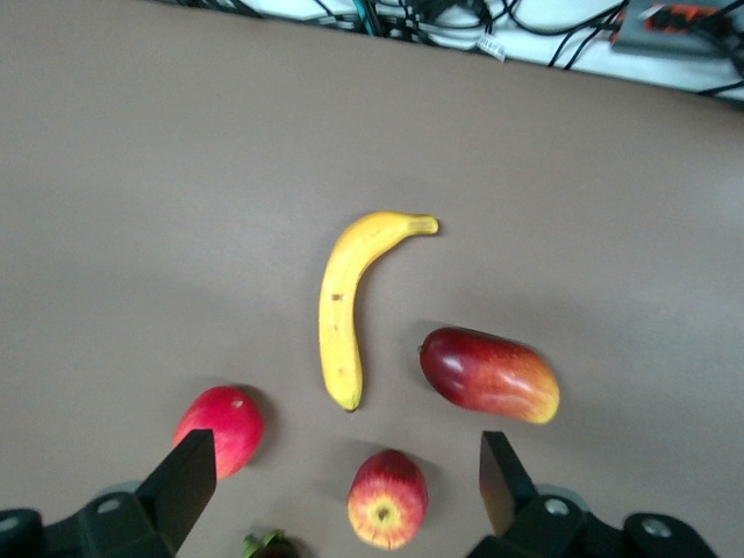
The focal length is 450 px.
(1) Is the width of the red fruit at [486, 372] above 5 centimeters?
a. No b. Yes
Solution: b.
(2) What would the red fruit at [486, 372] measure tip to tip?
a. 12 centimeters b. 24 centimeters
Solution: a.
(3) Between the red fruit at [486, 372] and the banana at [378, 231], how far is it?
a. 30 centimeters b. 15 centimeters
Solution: b.
